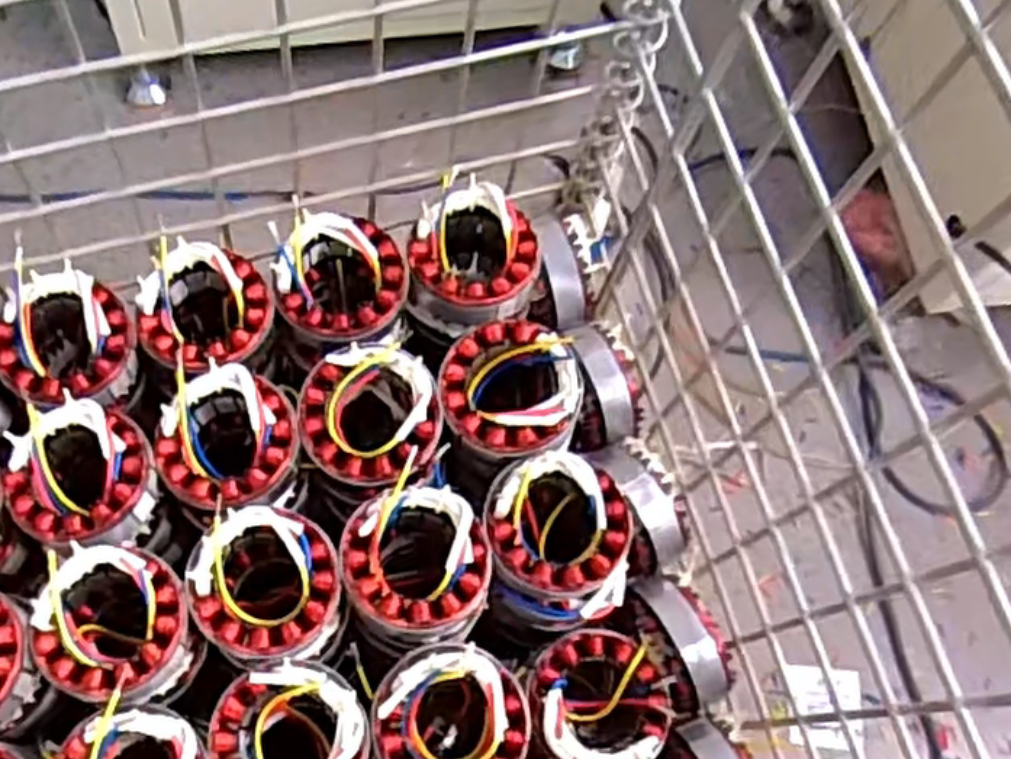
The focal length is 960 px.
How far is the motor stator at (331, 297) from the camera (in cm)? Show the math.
Endpoints: (302, 207), (302, 368)
Physical size ≈ 10.6 cm
Size in the image = 368 − 207 = 161 px
Distance from the camera = focal length × physical size ÷ size in the image = 960 × 10.6 ÷ 161 = 63.2 cm
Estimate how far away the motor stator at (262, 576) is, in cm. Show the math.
Endpoints: (262, 505), (262, 664)
Physical size ≈ 9.4 cm
Size in the image = 664 − 505 = 159 px
Distance from the camera = focal length × physical size ÷ size in the image = 960 × 9.4 ÷ 159 = 56.8 cm
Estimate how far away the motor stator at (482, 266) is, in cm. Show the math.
Endpoints: (455, 177), (455, 337)
Physical size ≈ 10.9 cm
Size in the image = 337 − 177 = 160 px
Distance from the camera = focal length × physical size ÷ size in the image = 960 × 10.9 ÷ 160 = 65.4 cm
